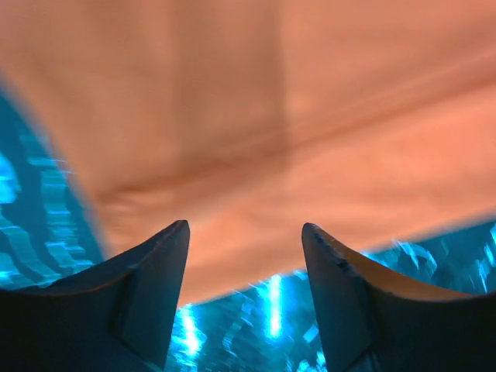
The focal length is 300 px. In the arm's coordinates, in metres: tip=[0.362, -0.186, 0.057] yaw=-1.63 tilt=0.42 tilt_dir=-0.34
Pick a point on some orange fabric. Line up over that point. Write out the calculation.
Orange fabric: at (249, 119)
Going straight down, the gripper lands at: (237, 187)
Offset right in the image: about 0.006 m
Offset up in the image: about 0.042 m
Image right, in the arm's axes = (cos(yaw), sin(yaw)) = (cos(-1.63), sin(-1.63)) = (-0.059, -0.998)
Image up, in the arm's axes = (-sin(yaw), cos(yaw)) = (0.998, -0.059)
Move = offset right * image right + offset up * image up = 0.006 * (-0.059, -0.998) + 0.042 * (0.998, -0.059) = (0.042, -0.008) m
Goal = tip + move = (0.362, -0.186) + (0.042, -0.008) = (0.404, -0.194) m
Distance to move = sqrt(0.042^2 + (-0.008)^2) = 0.043 m
Lined up before moving (within 0.02 m)? 0.043 >= 0.02, so no
